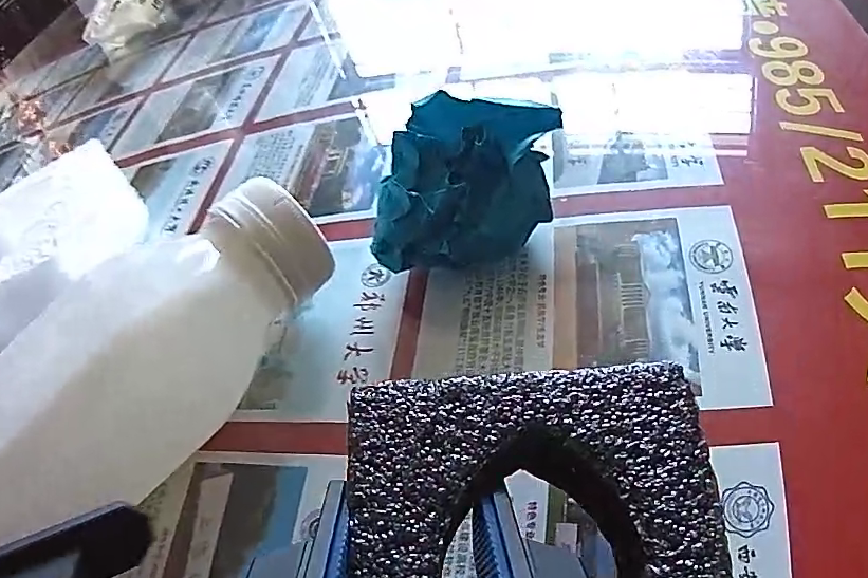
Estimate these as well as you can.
<question>Moving a pointer rightward across the image, is the white plastic bottle at (137, 364) reached after the black foam?</question>
<answer>no</answer>
<question>In the camera view, does sliding the white plastic bottle at (137, 364) away from the black foam mean moving it right or left?</question>
<answer>left</answer>
